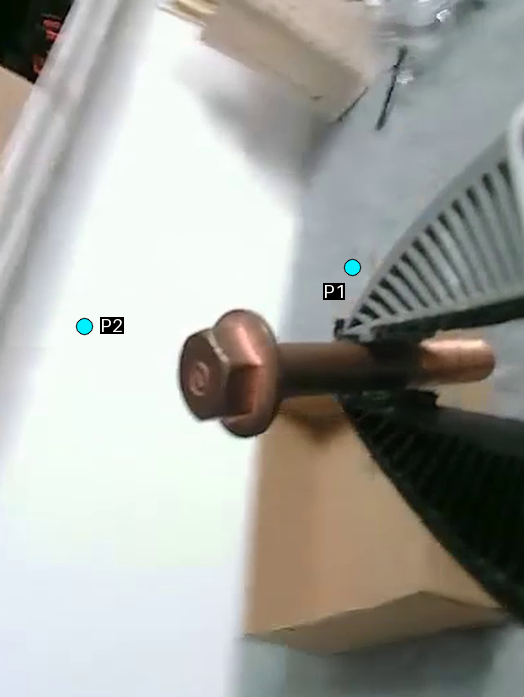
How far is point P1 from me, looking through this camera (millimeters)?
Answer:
508 mm.
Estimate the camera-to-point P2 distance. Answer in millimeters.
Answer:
474 mm.
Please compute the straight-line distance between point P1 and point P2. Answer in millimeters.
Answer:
220 mm.
